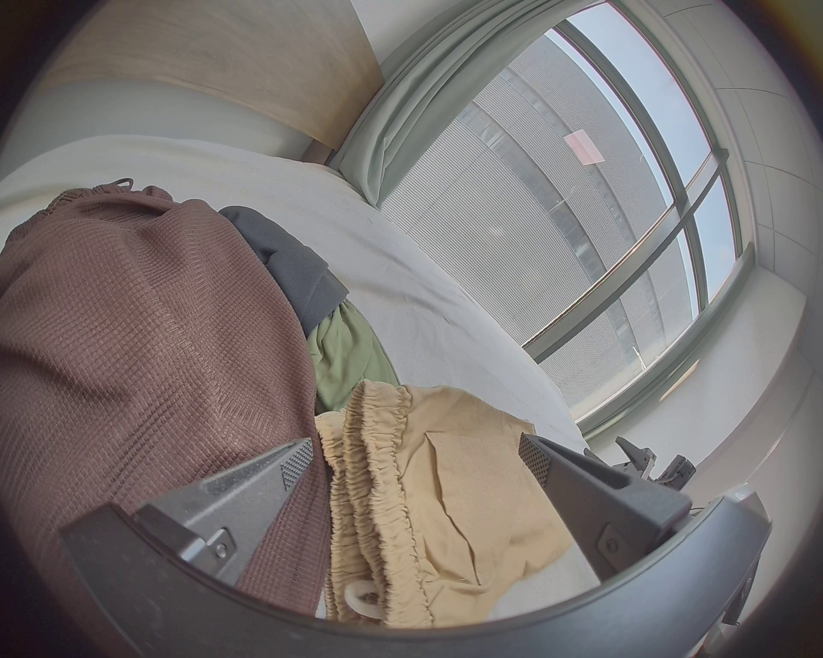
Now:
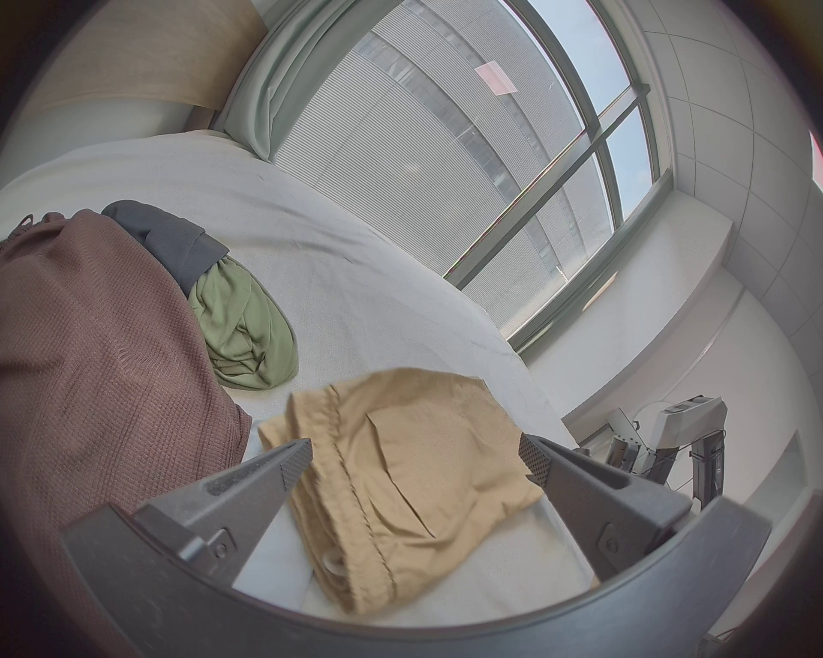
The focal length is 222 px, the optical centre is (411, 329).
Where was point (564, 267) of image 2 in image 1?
[642, 350]
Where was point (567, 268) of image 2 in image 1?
[646, 352]
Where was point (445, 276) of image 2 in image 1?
[523, 346]
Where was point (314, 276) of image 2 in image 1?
[418, 334]
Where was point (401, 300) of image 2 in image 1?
[490, 371]
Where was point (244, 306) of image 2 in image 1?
[366, 363]
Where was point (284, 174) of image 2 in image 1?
[389, 222]
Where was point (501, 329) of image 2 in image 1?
[570, 408]
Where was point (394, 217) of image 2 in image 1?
[482, 280]
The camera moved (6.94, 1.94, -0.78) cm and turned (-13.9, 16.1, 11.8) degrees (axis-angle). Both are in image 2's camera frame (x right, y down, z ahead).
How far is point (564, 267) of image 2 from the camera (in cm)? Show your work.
Match in image 1: (642, 350)
Lens distortion: too large to triangulate
Estimated depth ≈ 173.7 cm
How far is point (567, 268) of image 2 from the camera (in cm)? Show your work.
Match in image 1: (646, 352)
Lens distortion: too large to triangulate
Estimated depth ≈ 175.7 cm
